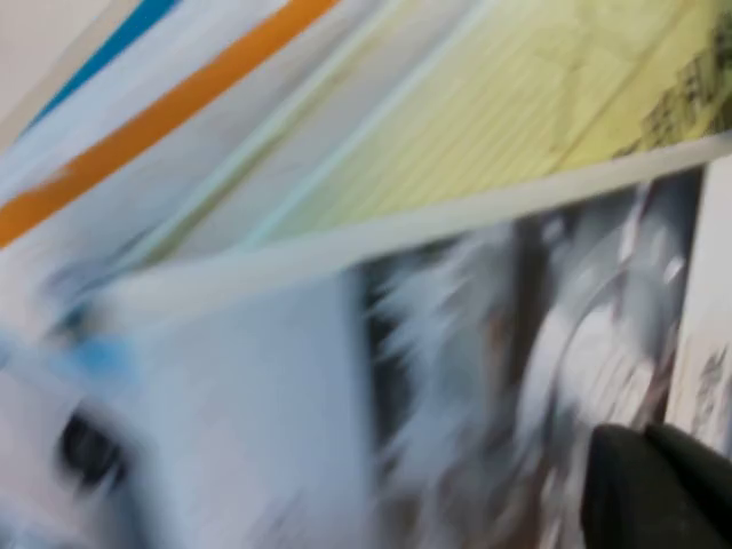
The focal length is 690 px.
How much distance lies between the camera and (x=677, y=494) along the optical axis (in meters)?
0.091

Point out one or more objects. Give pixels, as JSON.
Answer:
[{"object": "books", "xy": [342, 170]}]

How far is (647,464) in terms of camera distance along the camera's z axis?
9.8 centimetres

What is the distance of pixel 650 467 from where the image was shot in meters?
0.098

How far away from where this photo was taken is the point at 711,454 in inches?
4.05

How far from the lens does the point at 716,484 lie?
9.4cm

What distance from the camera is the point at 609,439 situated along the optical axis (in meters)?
0.110

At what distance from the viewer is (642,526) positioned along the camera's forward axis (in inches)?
3.32
